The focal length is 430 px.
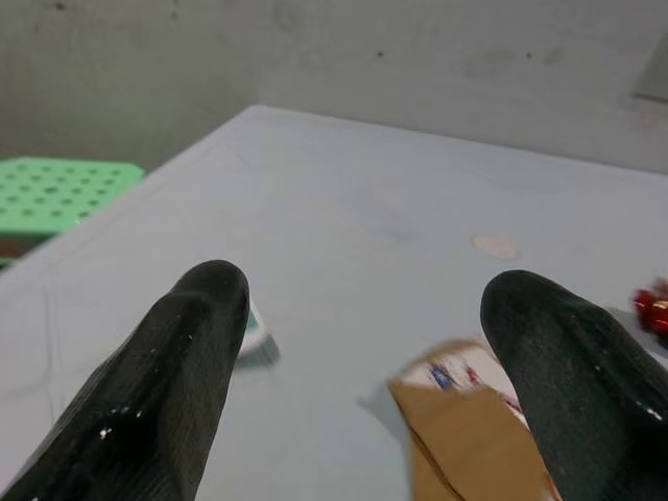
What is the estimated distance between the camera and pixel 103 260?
0.329 meters

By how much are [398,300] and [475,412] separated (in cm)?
11.5

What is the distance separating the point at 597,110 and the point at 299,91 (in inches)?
23.52

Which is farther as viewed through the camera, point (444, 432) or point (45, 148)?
point (45, 148)

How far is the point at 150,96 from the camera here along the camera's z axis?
33.42 inches

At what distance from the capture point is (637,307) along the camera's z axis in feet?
1.138

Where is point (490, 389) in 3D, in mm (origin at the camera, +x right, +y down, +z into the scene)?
(92, 84, 256)

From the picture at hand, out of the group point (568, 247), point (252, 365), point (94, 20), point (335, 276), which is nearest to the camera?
point (252, 365)

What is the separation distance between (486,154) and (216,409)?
834 millimetres

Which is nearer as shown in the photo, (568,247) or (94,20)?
(568,247)

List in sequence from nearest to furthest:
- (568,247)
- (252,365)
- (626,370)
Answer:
(626,370) → (252,365) → (568,247)

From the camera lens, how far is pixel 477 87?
0.838 meters

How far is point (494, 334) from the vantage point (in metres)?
0.099

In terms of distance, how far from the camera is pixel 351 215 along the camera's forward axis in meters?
0.452

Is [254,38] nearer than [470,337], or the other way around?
[470,337]

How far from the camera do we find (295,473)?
20.6 cm

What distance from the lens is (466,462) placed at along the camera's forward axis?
0.213 meters

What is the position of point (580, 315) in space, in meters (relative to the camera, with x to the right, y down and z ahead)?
(0.043, 0.012, 0.075)

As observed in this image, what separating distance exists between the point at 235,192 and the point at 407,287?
22.2 centimetres

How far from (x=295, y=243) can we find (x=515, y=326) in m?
0.310

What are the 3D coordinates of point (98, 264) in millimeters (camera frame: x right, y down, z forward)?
(-183, 11, 324)

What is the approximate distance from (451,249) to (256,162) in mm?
281

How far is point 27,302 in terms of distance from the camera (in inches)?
11.03
